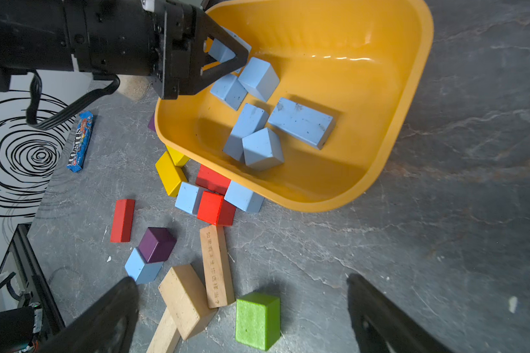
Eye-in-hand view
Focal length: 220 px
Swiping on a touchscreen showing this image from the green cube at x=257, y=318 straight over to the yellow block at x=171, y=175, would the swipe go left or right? Left.
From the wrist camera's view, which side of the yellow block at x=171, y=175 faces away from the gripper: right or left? Left.
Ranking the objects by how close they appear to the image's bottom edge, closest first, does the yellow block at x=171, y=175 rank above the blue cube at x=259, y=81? Yes.
